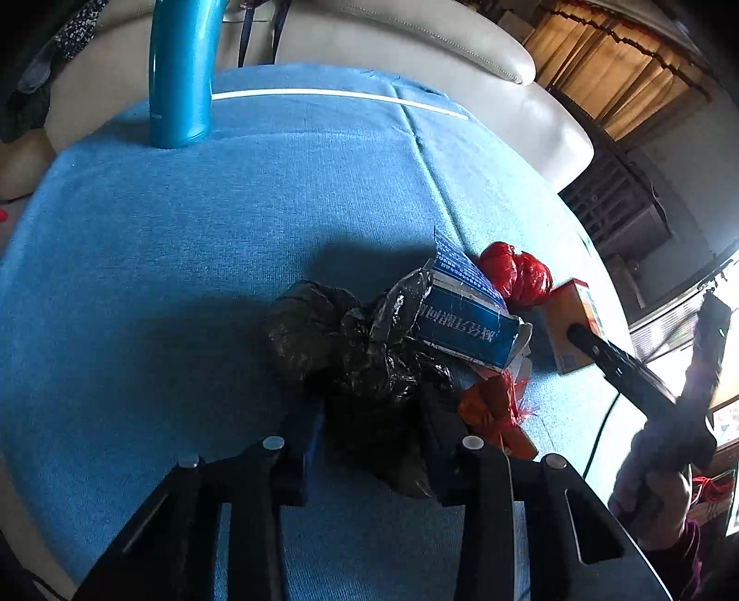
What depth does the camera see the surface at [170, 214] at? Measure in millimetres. About 154 millimetres
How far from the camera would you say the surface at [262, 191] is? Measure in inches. About 7.5 inches
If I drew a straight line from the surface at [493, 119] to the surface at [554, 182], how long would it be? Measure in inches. About 11.7 inches
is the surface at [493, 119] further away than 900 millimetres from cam No
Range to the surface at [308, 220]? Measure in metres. About 0.194 metres
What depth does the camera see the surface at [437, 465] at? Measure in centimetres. About 6.8 centimetres
